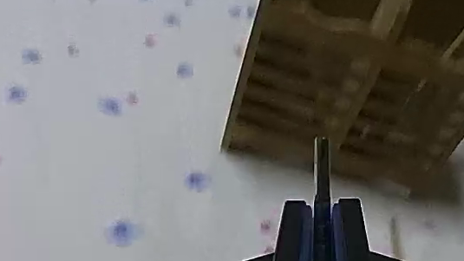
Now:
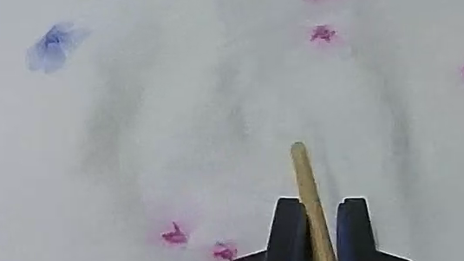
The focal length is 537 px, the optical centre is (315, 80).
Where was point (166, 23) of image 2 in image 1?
[184, 234]
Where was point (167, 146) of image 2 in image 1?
out of view
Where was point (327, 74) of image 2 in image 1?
out of view
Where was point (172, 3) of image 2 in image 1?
[187, 222]
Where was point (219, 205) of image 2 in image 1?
out of view
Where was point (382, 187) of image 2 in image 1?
out of view
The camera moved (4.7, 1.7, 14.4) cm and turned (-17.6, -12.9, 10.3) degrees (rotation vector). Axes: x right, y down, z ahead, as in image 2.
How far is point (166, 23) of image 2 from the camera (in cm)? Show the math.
In image 1: (184, 234)
Lens distortion: too large to triangulate
Depth ≈ 15.6 cm
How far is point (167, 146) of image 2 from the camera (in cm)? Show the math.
In image 1: out of view, so can't triangulate
Depth ≈ 13.5 cm
